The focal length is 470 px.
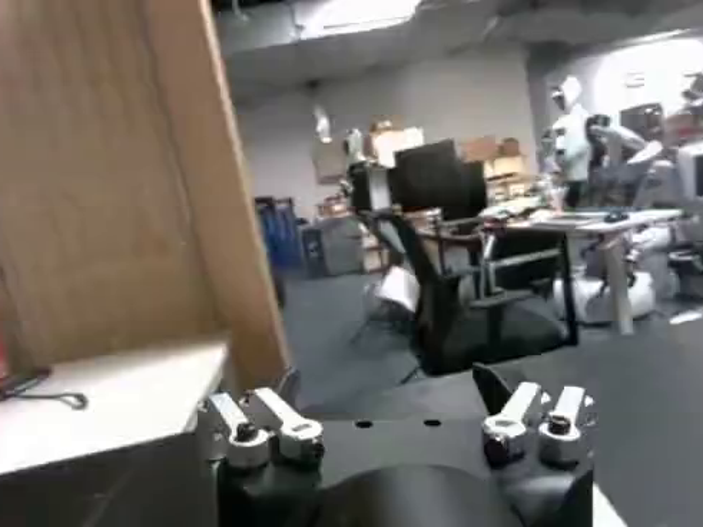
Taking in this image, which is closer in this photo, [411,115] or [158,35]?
[158,35]

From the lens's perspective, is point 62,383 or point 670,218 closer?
point 62,383

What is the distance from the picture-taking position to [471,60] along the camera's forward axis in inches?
235.14

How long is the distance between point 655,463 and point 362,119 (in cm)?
602.8

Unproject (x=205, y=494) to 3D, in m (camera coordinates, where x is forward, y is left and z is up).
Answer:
(0.491, 0.151, -0.239)

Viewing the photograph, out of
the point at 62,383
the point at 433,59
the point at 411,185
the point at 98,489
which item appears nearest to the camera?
the point at 98,489

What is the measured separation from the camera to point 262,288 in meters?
1.069

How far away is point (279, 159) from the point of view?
6286mm

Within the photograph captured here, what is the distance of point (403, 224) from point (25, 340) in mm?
1227

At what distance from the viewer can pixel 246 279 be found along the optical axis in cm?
114.3

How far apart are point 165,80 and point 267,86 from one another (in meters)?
5.206

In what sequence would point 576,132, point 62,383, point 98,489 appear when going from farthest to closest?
point 576,132
point 62,383
point 98,489

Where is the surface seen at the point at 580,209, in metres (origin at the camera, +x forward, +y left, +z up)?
(2.081, -1.029, 0.241)

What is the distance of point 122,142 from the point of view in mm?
1344

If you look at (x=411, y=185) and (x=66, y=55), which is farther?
(x=411, y=185)

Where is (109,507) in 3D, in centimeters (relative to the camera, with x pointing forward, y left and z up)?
(50.2, 25.5, -25.7)

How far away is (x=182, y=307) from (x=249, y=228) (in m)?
0.528

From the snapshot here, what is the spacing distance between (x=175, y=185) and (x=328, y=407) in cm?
98.8

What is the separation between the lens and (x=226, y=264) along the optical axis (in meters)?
1.243

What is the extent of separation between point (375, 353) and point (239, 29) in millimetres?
4457

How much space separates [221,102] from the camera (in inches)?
38.58

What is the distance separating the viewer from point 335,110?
6.062m

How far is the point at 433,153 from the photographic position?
7.954 feet
